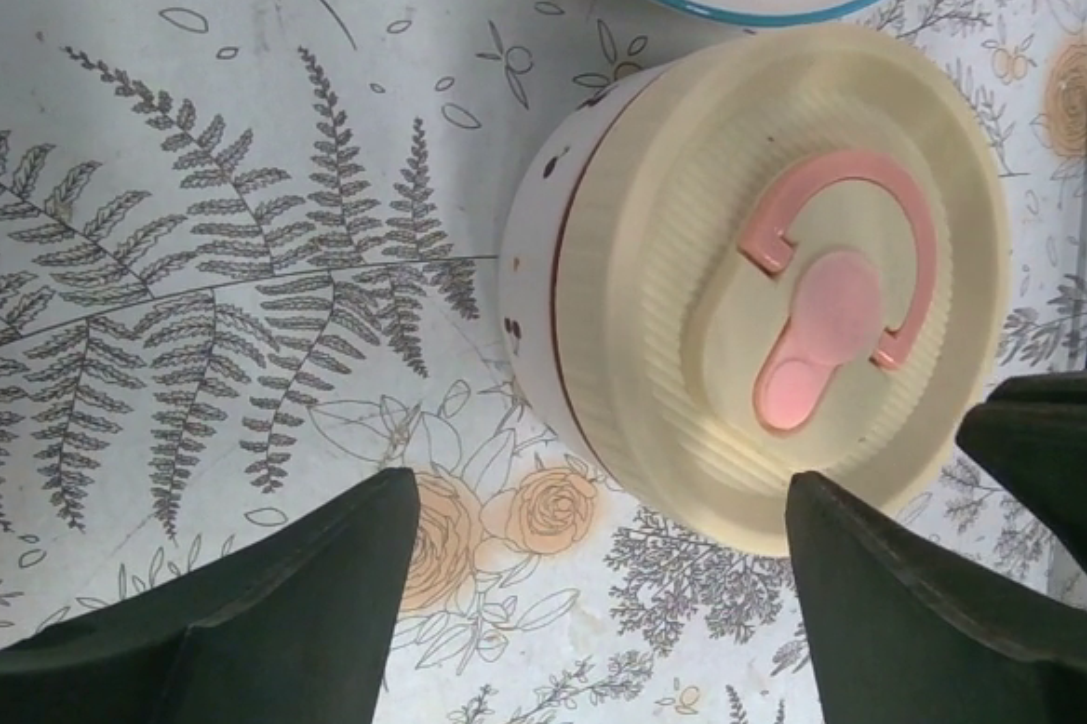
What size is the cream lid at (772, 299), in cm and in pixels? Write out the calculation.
Physical size: about 11.1 cm
Opposite edges: (670, 514), (897, 41)
Size in pixels = sqrt((897 - 670)^2 + (514 - 41)^2) = 525 px
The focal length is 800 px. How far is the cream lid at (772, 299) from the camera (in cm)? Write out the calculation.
Depth = focal length * physical size / size in pixels = 800 * 11.1 / 525 = 16.9 cm
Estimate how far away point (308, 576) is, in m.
0.097
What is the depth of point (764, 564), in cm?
27.0
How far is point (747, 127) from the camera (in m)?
0.158
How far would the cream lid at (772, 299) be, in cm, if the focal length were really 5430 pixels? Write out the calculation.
Depth = focal length * physical size / size in pixels = 5430 * 11.1 / 525 = 114.8 cm
